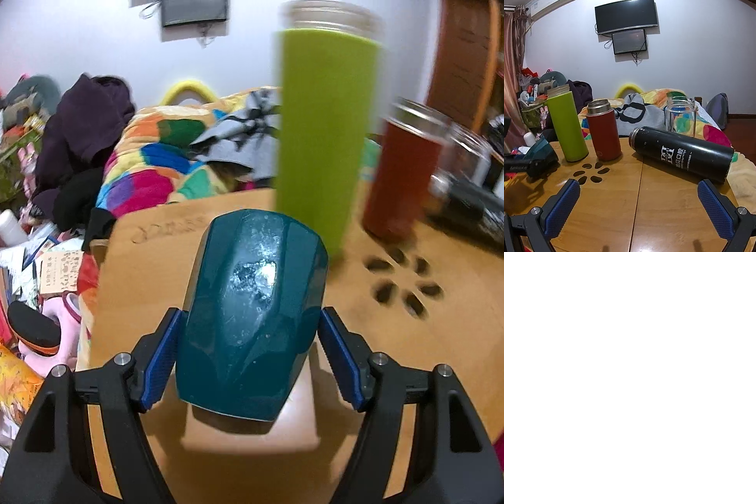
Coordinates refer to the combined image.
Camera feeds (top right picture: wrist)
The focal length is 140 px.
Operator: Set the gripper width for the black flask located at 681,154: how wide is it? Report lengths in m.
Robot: 0.058 m.
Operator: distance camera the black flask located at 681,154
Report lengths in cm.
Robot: 22.3 cm.
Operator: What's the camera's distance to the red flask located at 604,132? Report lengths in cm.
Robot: 27.7 cm.
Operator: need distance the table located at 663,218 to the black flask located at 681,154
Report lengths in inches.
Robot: 4.1 in.
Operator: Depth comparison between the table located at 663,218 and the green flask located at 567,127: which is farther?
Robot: The green flask.
